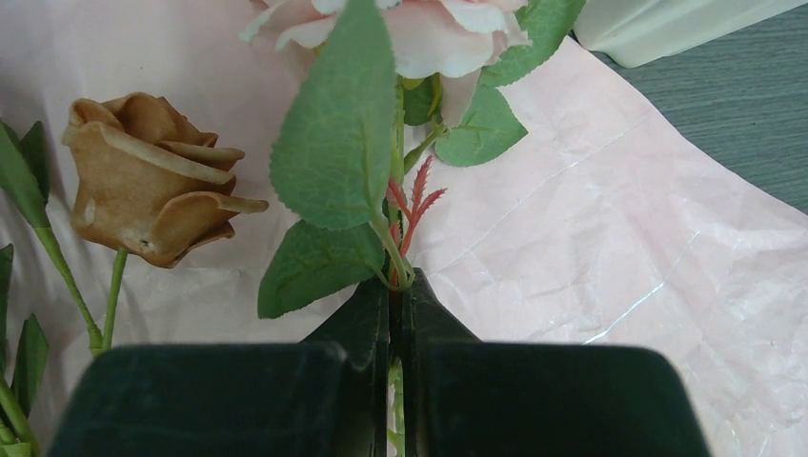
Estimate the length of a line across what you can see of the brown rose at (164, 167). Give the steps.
True size ≈ 3.5 cm
Opposite edges: (133, 253), (184, 117)
Size in pixels = √((184 - 133)² + (253 - 117)²) = 145 px
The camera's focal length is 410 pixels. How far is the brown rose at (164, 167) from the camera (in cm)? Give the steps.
Depth = focal length · true size / size in pixels = 410 · 3.5 / 145 = 9.9 cm
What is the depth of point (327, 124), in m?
0.08
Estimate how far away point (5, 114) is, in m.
0.12
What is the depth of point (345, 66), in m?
0.08
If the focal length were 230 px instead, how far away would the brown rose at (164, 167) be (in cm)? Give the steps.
Depth = focal length · true size / size in pixels = 230 · 3.5 / 145 = 5.6 cm
